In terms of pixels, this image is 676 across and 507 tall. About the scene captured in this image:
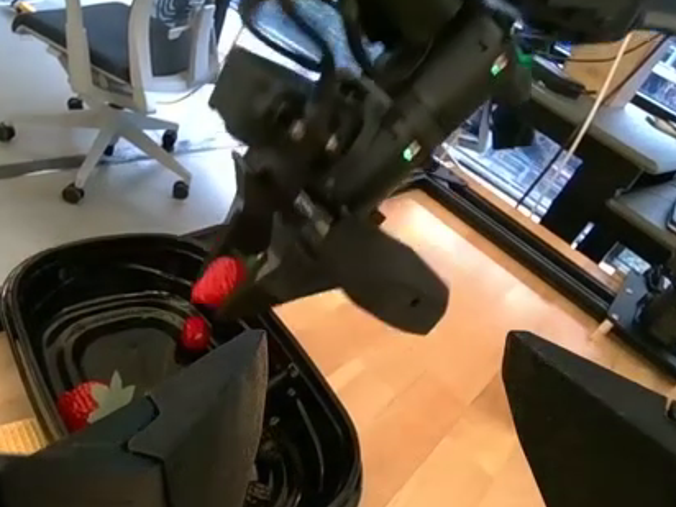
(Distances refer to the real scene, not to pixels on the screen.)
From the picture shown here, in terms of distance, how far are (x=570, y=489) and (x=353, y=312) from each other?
0.414 metres

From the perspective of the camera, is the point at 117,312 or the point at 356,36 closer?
the point at 356,36

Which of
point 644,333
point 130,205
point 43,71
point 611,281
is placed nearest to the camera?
point 644,333

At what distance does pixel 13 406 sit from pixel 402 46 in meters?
0.279

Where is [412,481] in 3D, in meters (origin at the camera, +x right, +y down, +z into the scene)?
(0.052, 0.159, 0.367)

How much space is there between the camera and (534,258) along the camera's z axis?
0.716 metres

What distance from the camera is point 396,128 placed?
24.8 cm

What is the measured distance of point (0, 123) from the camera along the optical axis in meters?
1.888

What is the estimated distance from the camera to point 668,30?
30.2 cm

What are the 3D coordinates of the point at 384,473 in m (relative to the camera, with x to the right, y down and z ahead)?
(0.032, 0.151, 0.362)

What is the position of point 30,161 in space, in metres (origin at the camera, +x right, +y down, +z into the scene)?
(-1.089, -0.325, 1.850)

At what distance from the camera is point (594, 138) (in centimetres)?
92.7

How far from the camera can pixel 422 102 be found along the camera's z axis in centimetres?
24.8

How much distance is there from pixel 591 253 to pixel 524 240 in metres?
0.313

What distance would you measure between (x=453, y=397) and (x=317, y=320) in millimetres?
134

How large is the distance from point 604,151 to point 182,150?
6.056 feet

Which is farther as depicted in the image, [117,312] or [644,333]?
[644,333]

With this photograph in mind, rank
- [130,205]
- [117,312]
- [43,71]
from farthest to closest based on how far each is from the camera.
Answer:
[43,71] > [130,205] > [117,312]

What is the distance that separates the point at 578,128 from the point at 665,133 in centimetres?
32.3

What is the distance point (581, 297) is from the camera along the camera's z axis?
27.14 inches

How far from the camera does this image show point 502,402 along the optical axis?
478 millimetres

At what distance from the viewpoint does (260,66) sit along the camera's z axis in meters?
0.231

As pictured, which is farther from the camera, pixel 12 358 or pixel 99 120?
pixel 99 120
